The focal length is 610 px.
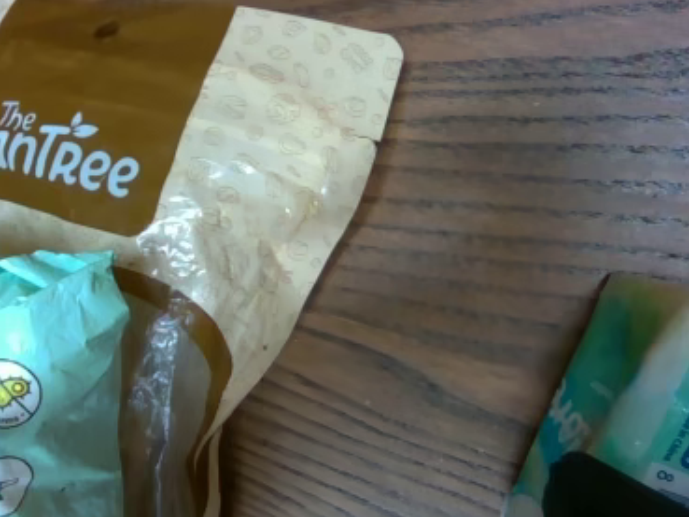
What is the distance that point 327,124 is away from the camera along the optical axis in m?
0.143

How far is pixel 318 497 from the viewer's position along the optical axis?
17.2 cm

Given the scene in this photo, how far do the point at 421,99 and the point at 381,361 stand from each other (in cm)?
6.9

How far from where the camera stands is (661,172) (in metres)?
0.146

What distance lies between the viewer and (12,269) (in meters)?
0.103

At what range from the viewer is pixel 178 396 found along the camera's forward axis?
13.9 centimetres

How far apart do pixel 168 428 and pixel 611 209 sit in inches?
4.51

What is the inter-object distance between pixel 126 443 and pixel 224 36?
0.101 m

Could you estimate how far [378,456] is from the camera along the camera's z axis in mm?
166

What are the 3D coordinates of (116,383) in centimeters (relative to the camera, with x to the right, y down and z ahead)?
(-4.8, 2.6, 12.2)

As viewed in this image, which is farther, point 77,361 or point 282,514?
point 282,514

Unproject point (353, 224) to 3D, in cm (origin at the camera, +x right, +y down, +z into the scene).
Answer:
(0.2, -0.9, 16.5)

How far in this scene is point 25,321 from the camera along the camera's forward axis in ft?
0.330

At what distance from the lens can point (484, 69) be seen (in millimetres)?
154

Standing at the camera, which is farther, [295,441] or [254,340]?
[295,441]

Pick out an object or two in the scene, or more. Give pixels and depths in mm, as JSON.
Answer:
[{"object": "teal packet", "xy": [21, 413], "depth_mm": 102}, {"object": "tan pouch", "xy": [170, 148], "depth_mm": 137}]

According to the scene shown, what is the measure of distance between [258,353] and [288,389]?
0.083ft

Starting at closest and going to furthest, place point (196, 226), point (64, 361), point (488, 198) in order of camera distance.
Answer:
point (64, 361), point (196, 226), point (488, 198)
